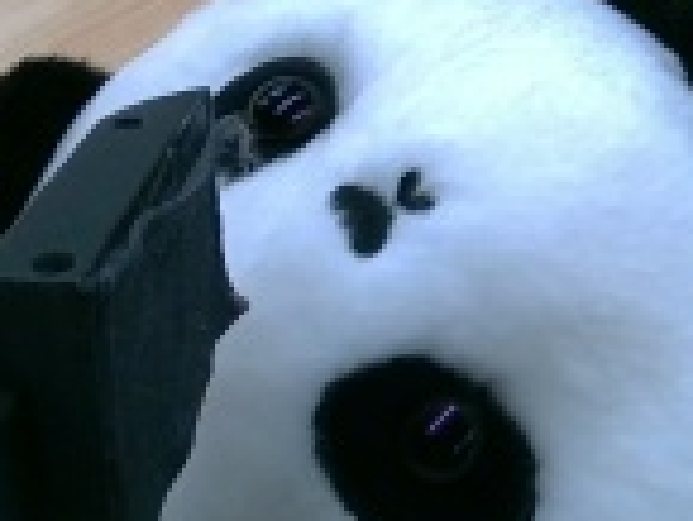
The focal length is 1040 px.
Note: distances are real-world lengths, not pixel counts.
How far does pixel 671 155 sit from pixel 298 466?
58mm

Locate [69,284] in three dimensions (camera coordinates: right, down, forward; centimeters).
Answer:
(-1.9, 0.1, 7.2)

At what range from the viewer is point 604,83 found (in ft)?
0.420

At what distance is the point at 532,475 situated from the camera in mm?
121

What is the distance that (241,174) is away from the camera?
0.130 m

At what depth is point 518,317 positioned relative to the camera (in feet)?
0.390

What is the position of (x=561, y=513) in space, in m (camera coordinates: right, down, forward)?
(0.025, 0.029, 0.121)

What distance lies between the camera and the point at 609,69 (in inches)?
5.11

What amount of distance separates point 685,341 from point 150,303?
0.220 ft

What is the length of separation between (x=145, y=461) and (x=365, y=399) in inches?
1.71

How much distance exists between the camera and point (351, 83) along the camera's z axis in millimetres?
138

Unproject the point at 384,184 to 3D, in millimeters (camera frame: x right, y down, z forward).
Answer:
(5, -9, 122)

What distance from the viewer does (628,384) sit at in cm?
12.0

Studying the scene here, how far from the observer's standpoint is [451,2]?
0.463 ft

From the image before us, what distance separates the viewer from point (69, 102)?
0.180 m
